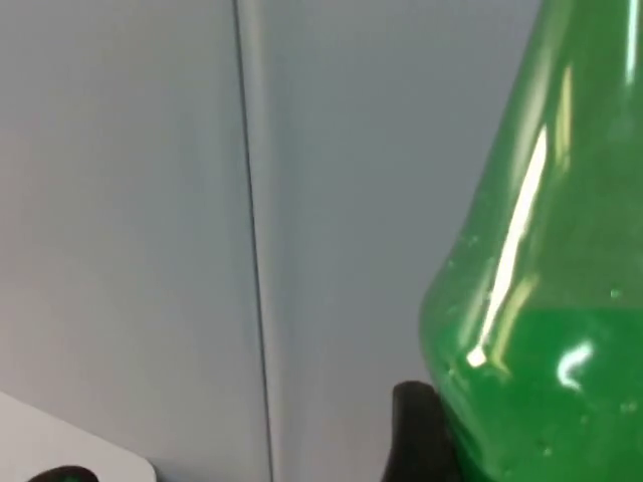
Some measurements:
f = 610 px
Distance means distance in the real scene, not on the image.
distance pixel <132, 201> to pixel <339, 194>	0.168 m
pixel <122, 46> distance to camera	0.397 m
depth to pixel <47, 121>	0.453 m
